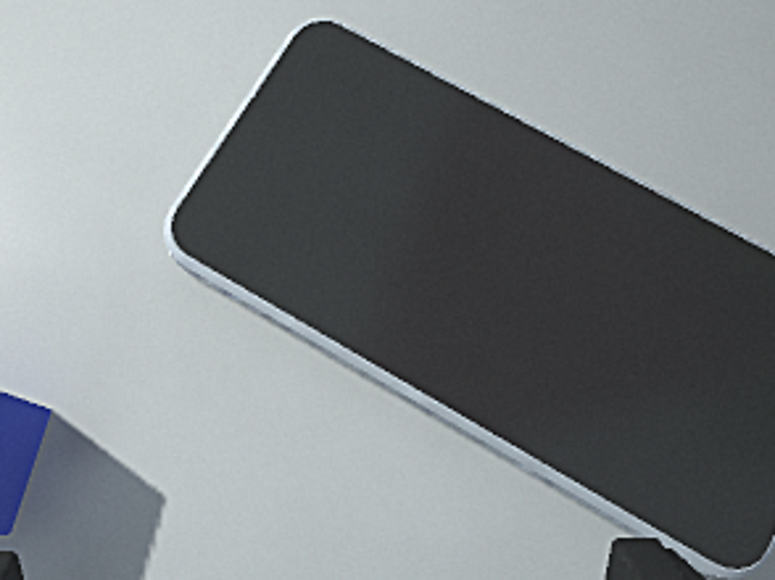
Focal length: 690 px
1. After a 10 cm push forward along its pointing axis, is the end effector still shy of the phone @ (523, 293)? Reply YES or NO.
NO
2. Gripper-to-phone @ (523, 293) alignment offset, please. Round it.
right by 5 cm / up by 3 cm
